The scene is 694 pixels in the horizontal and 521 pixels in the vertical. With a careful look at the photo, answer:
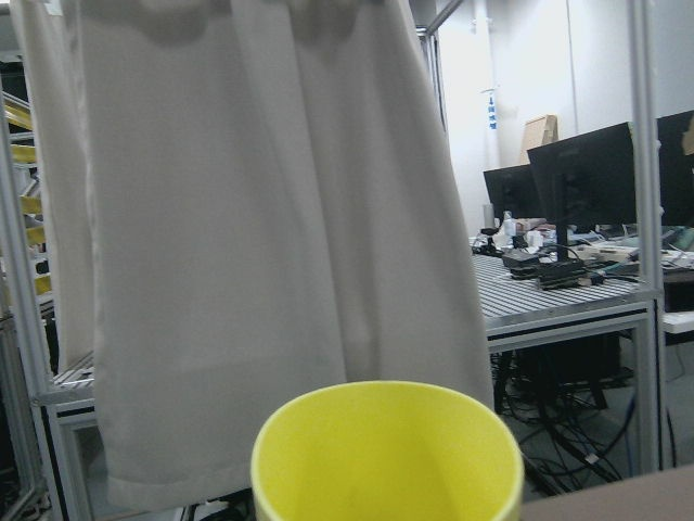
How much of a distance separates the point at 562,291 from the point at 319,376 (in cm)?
58.1

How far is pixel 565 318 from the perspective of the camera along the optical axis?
97.6 centimetres

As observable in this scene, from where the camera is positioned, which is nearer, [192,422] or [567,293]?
[192,422]

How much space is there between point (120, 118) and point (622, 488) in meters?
0.84

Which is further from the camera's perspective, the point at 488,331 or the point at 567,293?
the point at 567,293

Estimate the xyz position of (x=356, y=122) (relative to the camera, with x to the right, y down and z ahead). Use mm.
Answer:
(17, -251, 898)

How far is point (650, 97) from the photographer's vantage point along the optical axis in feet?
3.20

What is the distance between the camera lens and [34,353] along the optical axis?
84.3 centimetres

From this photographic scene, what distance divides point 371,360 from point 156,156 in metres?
0.53

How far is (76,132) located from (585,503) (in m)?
1.12

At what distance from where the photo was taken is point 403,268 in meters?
0.91

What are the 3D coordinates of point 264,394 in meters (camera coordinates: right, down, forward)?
(-0.151, 0.240, 0.916)

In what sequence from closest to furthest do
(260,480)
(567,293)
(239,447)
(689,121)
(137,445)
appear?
1. (260,480)
2. (137,445)
3. (239,447)
4. (567,293)
5. (689,121)

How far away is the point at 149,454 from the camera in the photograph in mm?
873

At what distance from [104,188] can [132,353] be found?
281 mm

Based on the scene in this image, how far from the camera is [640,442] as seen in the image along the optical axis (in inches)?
41.62

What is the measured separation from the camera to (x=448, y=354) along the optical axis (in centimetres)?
92.7

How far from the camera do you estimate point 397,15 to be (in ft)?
2.76

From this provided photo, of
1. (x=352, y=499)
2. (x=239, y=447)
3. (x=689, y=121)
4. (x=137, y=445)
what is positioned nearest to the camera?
(x=352, y=499)

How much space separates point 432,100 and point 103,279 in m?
0.63

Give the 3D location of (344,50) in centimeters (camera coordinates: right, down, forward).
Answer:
(-0.5, -37.7, 89.4)

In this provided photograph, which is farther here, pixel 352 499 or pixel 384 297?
pixel 384 297

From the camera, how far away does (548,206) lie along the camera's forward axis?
77.68 inches
